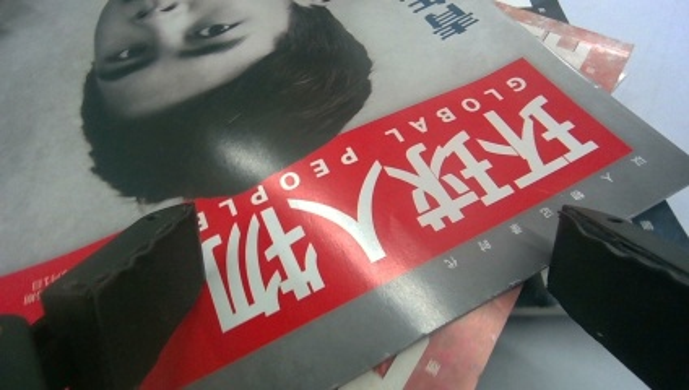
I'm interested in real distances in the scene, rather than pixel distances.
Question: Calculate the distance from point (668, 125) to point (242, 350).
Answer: 194 millimeters.

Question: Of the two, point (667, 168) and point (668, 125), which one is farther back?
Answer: Point (668, 125).

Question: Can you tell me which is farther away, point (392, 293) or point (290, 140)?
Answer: Point (290, 140).

